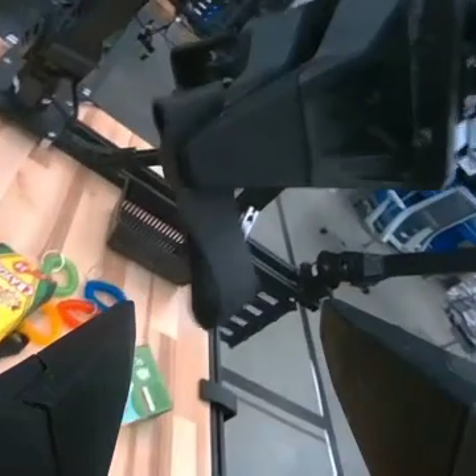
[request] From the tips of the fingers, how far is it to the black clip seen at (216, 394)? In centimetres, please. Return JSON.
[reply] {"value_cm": 44.9}
